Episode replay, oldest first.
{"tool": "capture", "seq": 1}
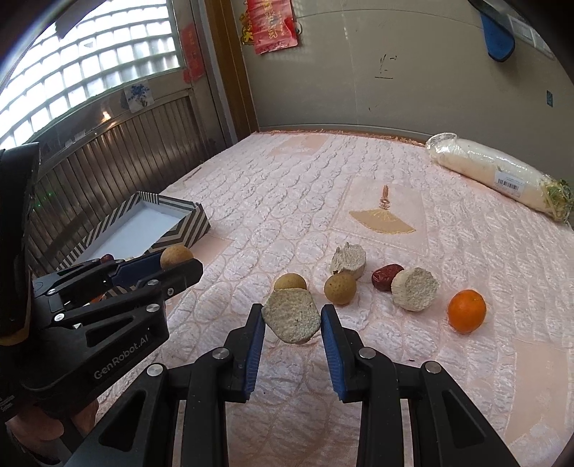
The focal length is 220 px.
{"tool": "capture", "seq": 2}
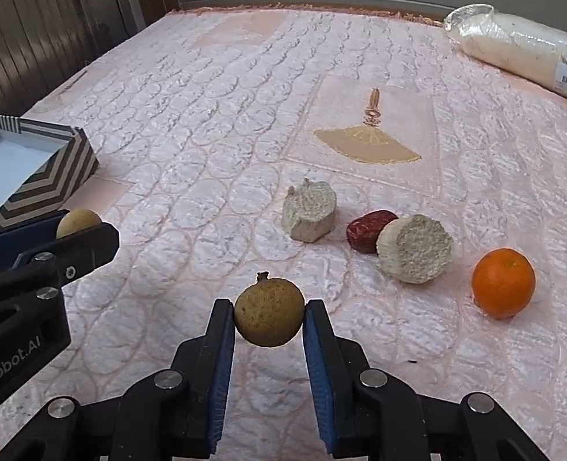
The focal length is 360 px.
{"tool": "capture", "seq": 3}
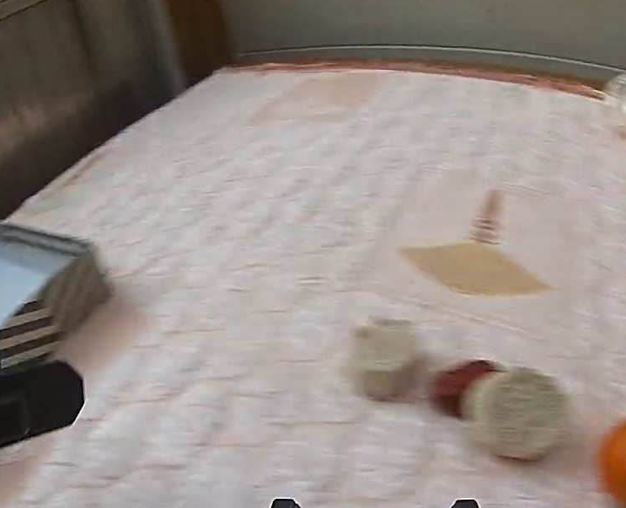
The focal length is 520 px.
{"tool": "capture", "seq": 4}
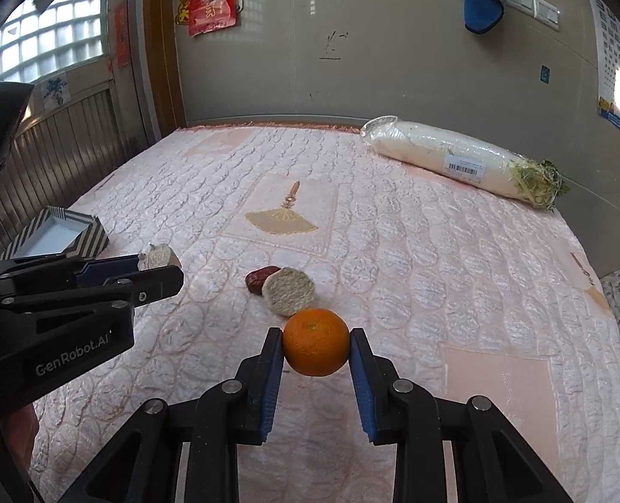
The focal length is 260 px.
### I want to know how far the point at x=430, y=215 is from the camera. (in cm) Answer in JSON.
{"value_cm": 26.4}

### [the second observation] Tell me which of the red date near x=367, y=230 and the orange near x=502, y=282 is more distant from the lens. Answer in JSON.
{"value": "red date"}

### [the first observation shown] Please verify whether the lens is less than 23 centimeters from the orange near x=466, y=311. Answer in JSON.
{"value": true}

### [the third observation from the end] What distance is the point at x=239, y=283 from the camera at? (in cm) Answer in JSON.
{"value_cm": 17.2}

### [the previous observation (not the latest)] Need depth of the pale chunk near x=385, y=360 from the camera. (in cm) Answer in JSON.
{"value_cm": 19.1}

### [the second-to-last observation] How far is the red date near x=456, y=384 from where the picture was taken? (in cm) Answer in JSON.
{"value_cm": 18.0}

